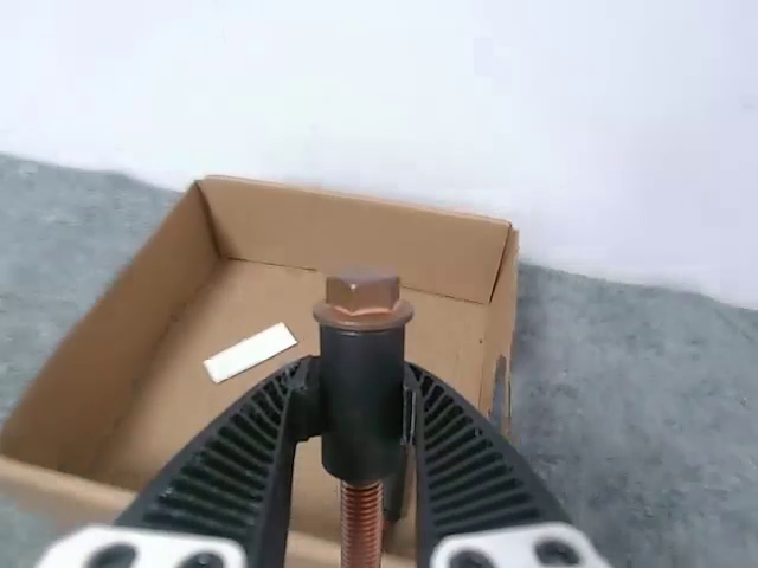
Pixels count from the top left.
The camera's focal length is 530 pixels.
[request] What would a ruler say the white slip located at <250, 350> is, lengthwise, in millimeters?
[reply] 52 mm
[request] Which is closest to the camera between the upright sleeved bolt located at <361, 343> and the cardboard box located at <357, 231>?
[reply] the upright sleeved bolt
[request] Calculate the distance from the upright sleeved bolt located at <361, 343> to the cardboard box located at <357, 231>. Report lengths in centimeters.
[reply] 21.2 cm
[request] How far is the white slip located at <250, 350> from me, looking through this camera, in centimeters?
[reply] 30.8 cm
